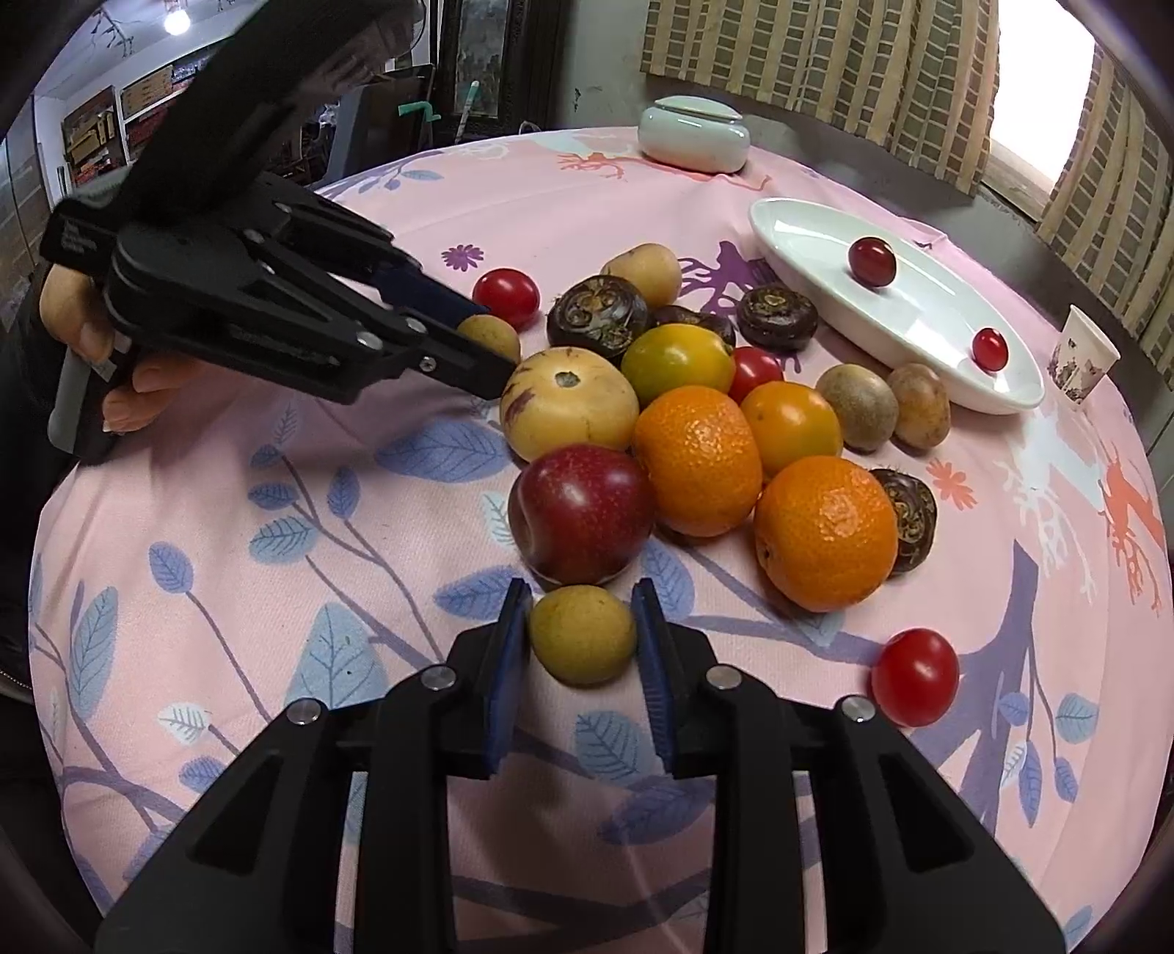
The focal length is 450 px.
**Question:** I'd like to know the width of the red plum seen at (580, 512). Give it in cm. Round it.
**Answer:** Close to 4 cm.

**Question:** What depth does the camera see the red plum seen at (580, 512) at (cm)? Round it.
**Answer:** Its depth is about 11 cm.

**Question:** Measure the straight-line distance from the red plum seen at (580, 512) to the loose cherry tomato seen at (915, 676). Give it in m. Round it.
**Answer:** About 0.11 m apart.

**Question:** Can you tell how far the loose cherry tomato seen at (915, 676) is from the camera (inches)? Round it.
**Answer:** Somewhere near 4 in.

